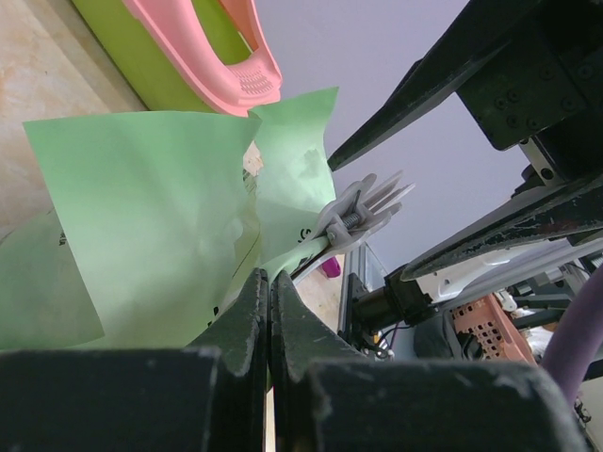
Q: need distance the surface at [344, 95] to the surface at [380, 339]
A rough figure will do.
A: approx 481 mm
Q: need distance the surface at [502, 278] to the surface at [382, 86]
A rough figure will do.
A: approx 494 mm
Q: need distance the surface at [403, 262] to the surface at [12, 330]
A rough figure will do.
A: approx 908 mm
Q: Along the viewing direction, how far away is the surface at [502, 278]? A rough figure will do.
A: Close to 925 mm.
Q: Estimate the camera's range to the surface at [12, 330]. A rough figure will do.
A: Depth: 162 mm.
